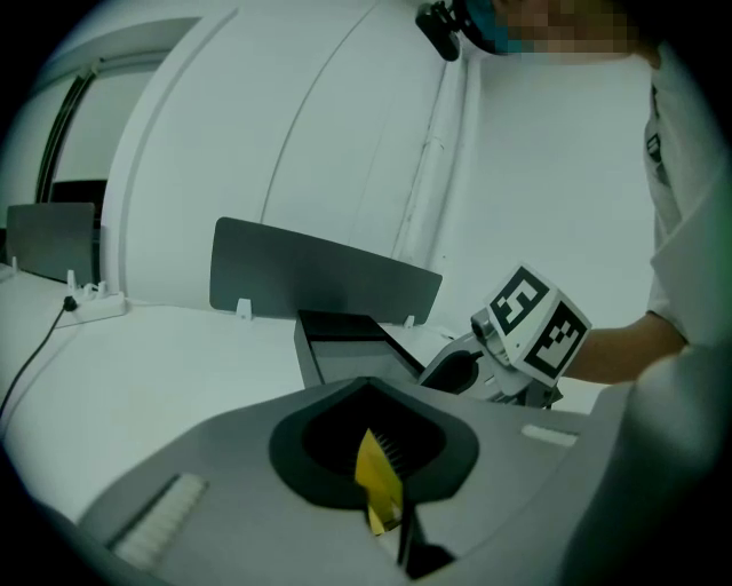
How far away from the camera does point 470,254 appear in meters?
0.83

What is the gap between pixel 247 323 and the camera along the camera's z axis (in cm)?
39.9

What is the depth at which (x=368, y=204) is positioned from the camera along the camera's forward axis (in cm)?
60.3

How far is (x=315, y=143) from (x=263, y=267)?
437mm

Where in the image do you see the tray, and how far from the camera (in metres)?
[361, 359], 0.310 metres

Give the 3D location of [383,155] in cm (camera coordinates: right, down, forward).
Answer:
(6.5, -53.0, 56.3)

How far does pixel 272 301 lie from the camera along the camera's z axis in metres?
0.44

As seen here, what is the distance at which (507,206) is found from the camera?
68.9 centimetres

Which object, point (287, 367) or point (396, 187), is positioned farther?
point (396, 187)

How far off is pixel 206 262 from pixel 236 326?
0.795ft

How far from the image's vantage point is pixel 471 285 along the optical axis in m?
0.81

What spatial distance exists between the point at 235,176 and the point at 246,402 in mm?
573

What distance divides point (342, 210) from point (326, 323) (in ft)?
1.33

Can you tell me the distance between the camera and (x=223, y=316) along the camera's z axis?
387 millimetres

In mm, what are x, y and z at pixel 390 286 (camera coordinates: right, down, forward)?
(84, -20, 609)

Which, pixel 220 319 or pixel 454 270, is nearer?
pixel 220 319

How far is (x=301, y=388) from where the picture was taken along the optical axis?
26.8 cm

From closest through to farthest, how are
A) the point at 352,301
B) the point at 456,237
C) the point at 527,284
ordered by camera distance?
the point at 527,284
the point at 352,301
the point at 456,237
